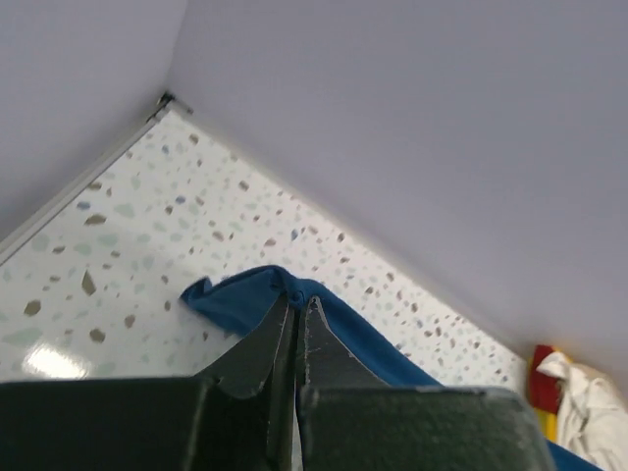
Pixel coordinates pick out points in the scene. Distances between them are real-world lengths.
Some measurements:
I want to know how far the spot at (63, 368) is from the spot at (83, 252).
Answer:
Around 144mm
What distance is the spot at (63, 368) from the camera at?
Answer:
Around 428mm
Tell me how far into the scene the spot at (83, 252) sits, measured from the camera.
Answer:
Around 490mm
